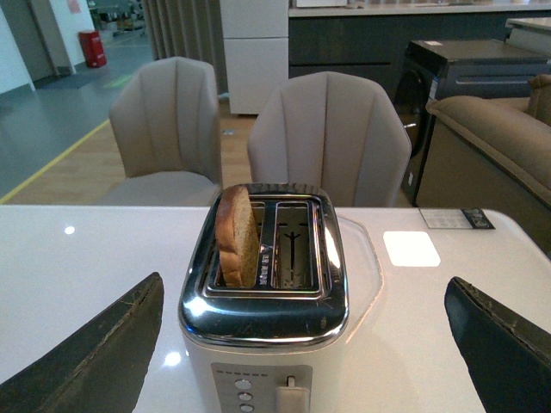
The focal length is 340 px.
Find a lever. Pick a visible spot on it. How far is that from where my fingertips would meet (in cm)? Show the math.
Where the fingertips would meet: at (302, 287), depth ~ 10.0 cm
Lever: at (292, 400), depth ~ 30.4 cm
Forward = object depth - fingertip depth = 30.4 - 10.0 = 20.4 cm
Right of the fingertips ~ 0.7 cm
Down from the fingertips ~ 14.7 cm
Total distance = sqrt(forward**2 + right**2 + down**2) = sqrt(20.4**2 + 0.7**2 + 14.7**2) = 25.2 cm
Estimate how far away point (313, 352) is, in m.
0.276
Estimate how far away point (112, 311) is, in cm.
8.0
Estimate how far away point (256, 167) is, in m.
1.062
